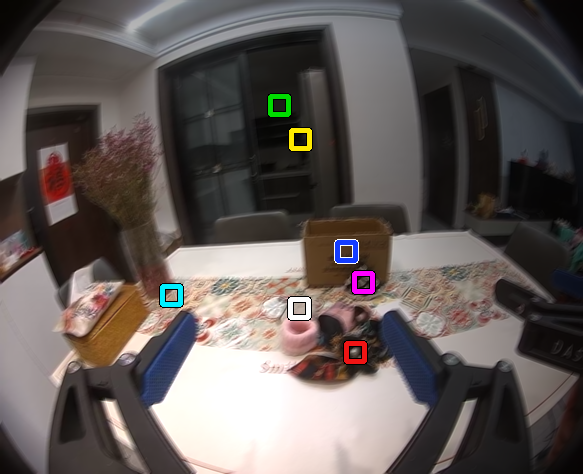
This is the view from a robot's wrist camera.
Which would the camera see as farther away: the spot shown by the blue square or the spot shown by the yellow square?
the spot shown by the yellow square
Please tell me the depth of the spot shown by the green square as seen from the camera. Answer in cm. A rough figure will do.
roughly 313 cm
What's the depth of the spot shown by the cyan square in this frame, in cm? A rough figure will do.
roughly 64 cm
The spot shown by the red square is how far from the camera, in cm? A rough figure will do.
roughly 37 cm
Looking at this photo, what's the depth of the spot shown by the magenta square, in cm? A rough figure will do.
roughly 53 cm
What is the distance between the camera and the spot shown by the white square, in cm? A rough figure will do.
roughly 52 cm
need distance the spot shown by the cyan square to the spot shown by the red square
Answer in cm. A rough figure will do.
roughly 57 cm
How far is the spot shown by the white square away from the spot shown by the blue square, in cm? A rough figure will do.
roughly 18 cm
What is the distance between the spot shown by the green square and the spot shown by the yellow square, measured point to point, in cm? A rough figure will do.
roughly 69 cm
